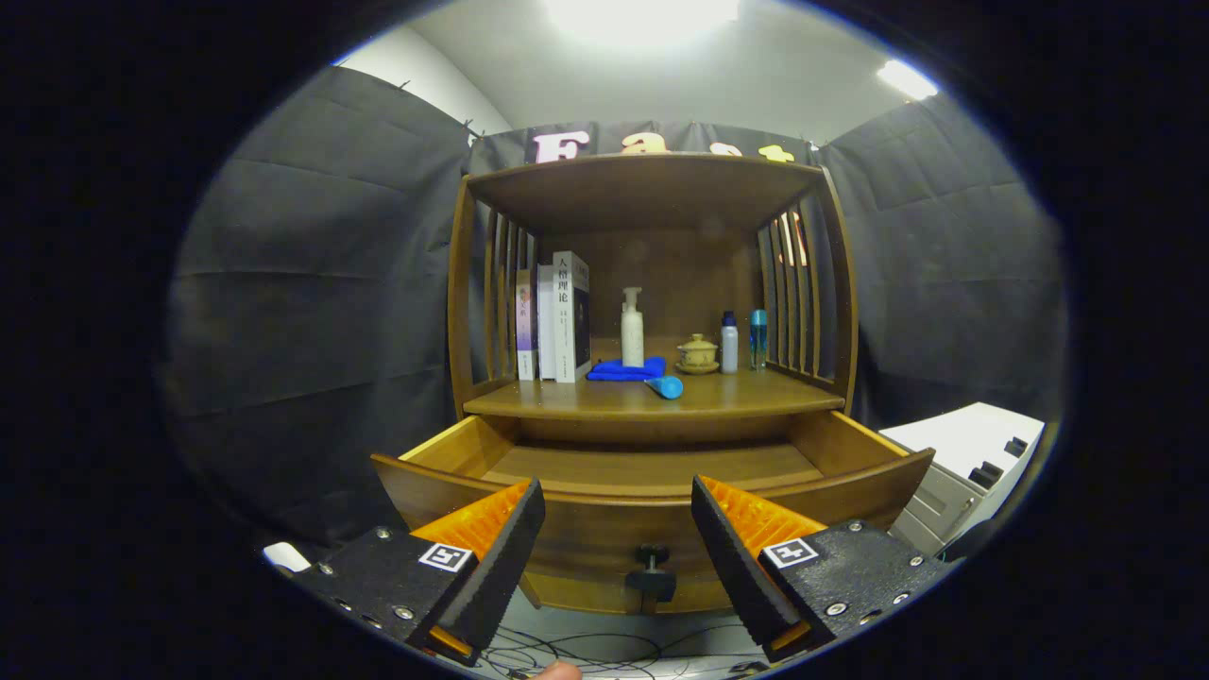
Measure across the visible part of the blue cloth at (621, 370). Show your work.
Real size ≈ 14.8 cm
Edge pixels: (587, 374), (665, 367)
Size in pixels = √((665 - 587)² + (374 - 367)²) = 78 px
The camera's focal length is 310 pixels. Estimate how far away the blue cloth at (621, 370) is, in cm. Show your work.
Depth = focal length · real size / size in pixels = 310 · 14.8 / 78 = 58.8 cm
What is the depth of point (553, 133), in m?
1.10
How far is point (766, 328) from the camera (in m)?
0.58
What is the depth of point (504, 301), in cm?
53.0
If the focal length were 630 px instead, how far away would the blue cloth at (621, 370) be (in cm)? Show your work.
Depth = focal length · real size / size in pixels = 630 · 14.8 / 78 = 119.5 cm
